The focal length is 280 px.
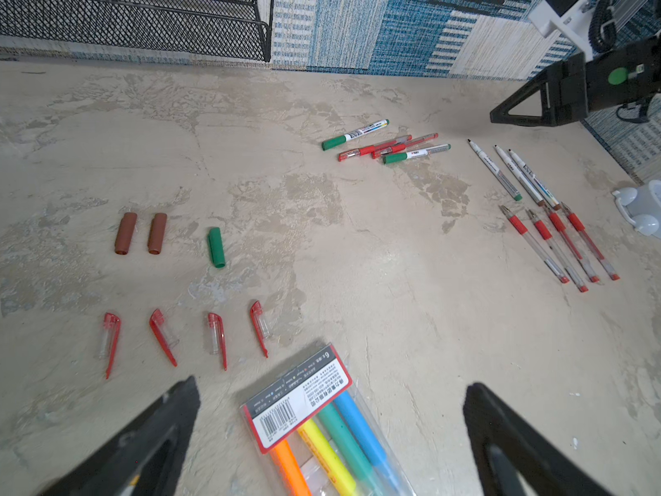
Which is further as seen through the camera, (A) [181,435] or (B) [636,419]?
(B) [636,419]

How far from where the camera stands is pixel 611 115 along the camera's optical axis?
0.655 meters

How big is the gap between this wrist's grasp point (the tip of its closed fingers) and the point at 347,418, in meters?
0.184

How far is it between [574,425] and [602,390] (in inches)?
2.72

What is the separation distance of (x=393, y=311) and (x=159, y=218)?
27.6 centimetres

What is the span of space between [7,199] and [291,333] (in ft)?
1.031

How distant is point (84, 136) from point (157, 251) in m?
0.183

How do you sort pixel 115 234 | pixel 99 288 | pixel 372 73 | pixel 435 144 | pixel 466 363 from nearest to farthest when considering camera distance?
pixel 99 288
pixel 115 234
pixel 466 363
pixel 435 144
pixel 372 73

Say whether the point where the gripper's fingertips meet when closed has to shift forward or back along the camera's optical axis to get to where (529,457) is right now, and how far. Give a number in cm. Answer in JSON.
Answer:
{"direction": "back", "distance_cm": 2.3}

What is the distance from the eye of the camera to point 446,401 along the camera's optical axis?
0.293m

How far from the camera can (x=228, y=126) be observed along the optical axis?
392mm

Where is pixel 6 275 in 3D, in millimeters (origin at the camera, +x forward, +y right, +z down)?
(251, -293, 23)

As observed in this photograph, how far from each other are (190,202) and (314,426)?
0.258 m

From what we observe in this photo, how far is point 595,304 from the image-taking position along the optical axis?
1.329 ft

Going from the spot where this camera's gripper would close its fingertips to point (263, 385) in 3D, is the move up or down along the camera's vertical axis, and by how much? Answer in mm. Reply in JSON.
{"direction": "down", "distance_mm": 70}

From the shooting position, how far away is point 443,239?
1.283ft

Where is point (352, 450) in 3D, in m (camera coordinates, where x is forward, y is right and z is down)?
(0.241, 0.018, 0.160)

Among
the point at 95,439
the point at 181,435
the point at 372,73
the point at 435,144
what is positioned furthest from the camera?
the point at 372,73

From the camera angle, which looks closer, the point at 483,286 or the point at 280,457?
the point at 280,457

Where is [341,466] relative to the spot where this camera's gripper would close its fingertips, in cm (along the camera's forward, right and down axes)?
(13.9, 1.0, 12.0)

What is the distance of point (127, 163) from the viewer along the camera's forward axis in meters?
0.329

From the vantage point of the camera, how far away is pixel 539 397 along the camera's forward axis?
32.0cm

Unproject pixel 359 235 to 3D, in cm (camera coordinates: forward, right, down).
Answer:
(36.0, 3.7, -1.6)

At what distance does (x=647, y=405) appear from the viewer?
0.349m

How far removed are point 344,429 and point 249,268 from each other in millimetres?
173

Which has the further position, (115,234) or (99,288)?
(115,234)

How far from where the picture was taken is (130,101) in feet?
1.218
